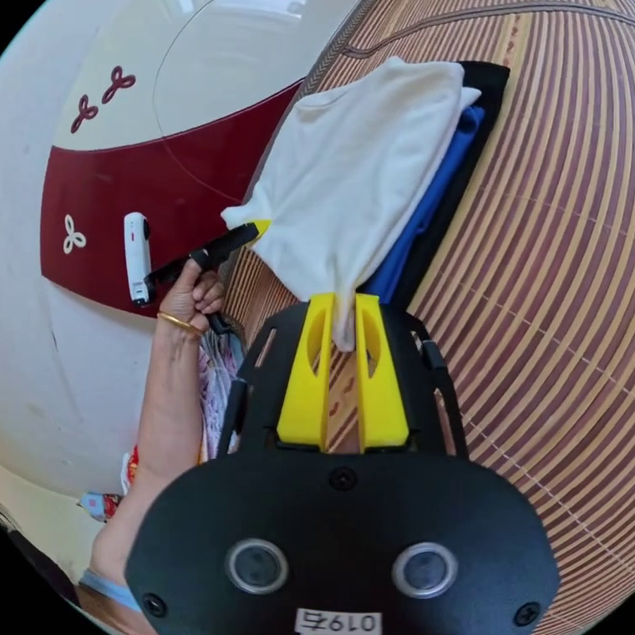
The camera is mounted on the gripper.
The distance of the surface at (261, 136) from the surface at (383, 382) is about 54 cm.
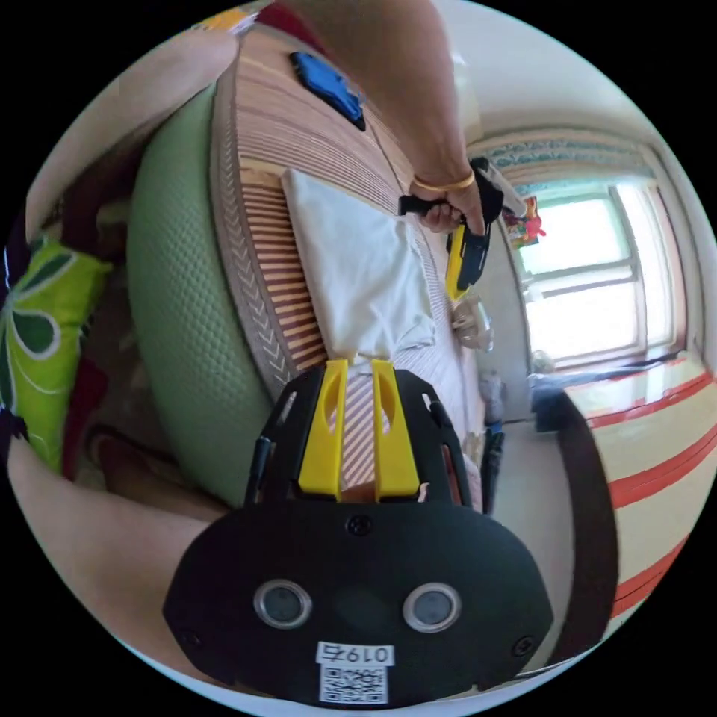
The distance of the surface at (379, 278) from the surface at (357, 307) is about 9 cm.
